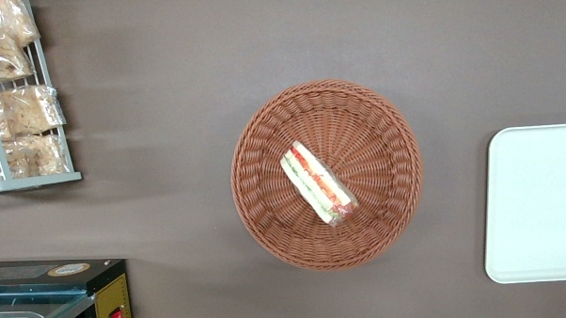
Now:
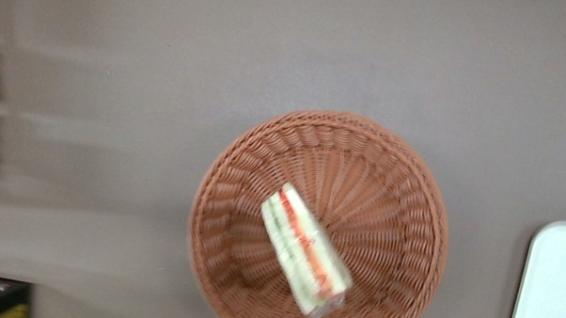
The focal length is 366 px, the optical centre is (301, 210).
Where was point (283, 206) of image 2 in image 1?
[296, 158]
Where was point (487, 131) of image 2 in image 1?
[437, 69]
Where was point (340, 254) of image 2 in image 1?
[346, 185]
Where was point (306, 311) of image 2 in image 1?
[327, 221]
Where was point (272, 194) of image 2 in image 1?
[286, 152]
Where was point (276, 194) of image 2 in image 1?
[289, 151]
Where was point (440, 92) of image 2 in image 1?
[395, 48]
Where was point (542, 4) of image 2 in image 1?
out of view
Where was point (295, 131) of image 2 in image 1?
[293, 101]
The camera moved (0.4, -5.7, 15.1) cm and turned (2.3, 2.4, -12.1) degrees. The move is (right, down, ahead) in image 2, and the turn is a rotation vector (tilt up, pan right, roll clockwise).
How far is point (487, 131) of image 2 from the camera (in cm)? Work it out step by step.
Match in image 1: (437, 69)
Lens distortion: small
Without the rotation = (437, 69) rotated by (-2.3, -2.4, 12.1) degrees = (442, 117)
Parallax in x = 442 − 487 = -45 px
Pixels from centre = 442 − 301 = 141 px
Depth = (focal length × move right − pixels from centre × move ahead) / parallax = (366 × 0.4 − 141 × 15.1) / (-45) = (146.4 − 2129.1) / (-45) = -1982.7 / (-45) = 44.1 cm
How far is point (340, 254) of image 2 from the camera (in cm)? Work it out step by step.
Match in image 1: (346, 185)
Lens distortion: small
Without the rotation = (346, 185) rotated by (-2.3, -2.4, 12.1) degrees = (333, 208)
Parallax in y = 208 − 254 = -46 px
Pixels from centre = 208 − 210 = -2 px
Depth = (focal length × move down − pixels from centre × move ahead) / parallax = (366 × (-5.7) − (-2) × 15.1) / (-46) = (-2086.2 − (-30.2)) / (-46) = -2056 / (-46) = 44.7 cm
